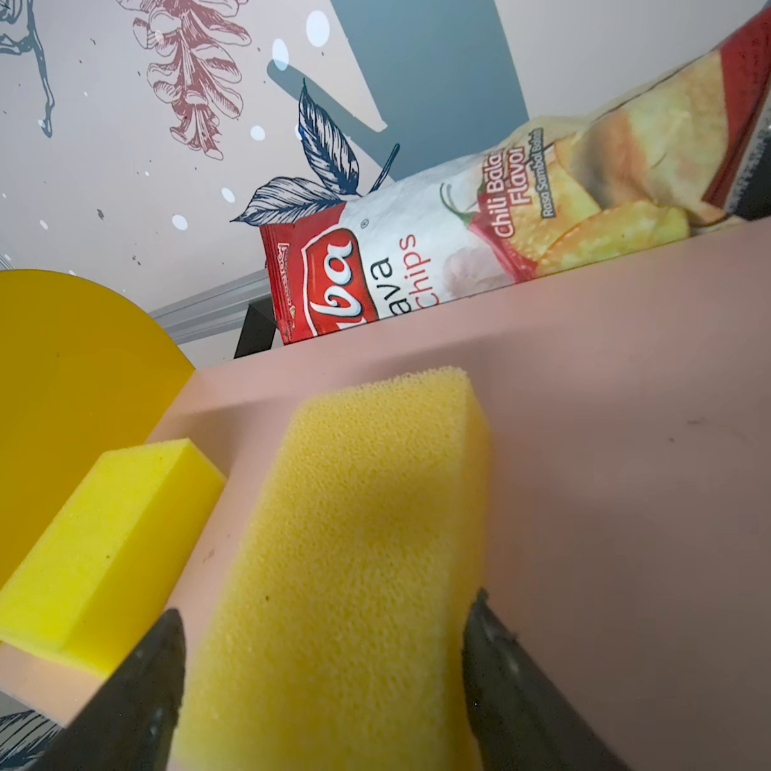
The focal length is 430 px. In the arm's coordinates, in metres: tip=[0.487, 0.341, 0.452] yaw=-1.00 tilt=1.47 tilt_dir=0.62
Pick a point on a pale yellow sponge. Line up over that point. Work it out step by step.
Pale yellow sponge: at (324, 681)
Where the gripper would land: (340, 648)
Gap right in the image ≈ -0.005 m
Gap up in the image ≈ -0.005 m
Image right, in the arm's axes = (cos(yaw), sin(yaw)) = (cos(-1.00), sin(-1.00)) = (0.540, -0.841)
Image up, in the arm's axes = (-sin(yaw), cos(yaw)) = (0.841, 0.540)
Move = gap right · image right + gap up · image up = -0.005 · (0.540, -0.841) + (-0.005) · (0.841, 0.540) = (-0.007, 0.002) m
New position = tip + move = (0.487, 0.341) + (-0.007, 0.002) = (0.480, 0.343) m
Distance to move = √((-0.007)² + 0.002²) = 0.007 m
Lined up before the move (within 0.02 m)? 0.007 < 0.02, so yes
